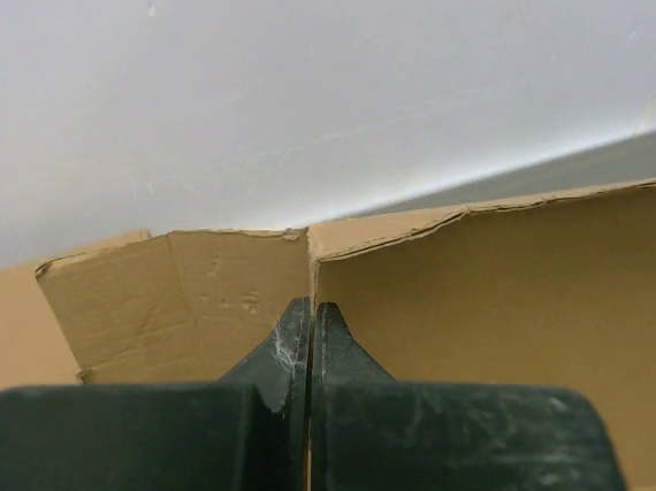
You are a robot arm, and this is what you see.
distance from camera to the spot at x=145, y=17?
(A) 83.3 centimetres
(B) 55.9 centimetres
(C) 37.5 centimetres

(C) 37.5 centimetres

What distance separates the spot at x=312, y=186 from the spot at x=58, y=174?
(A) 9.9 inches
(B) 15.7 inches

(A) 9.9 inches

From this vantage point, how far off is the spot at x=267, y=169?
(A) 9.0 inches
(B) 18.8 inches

(B) 18.8 inches

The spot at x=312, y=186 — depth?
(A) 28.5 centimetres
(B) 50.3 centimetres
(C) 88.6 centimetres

(B) 50.3 centimetres

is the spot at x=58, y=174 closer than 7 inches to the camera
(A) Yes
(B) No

(B) No

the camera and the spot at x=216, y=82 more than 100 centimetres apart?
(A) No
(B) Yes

(A) No

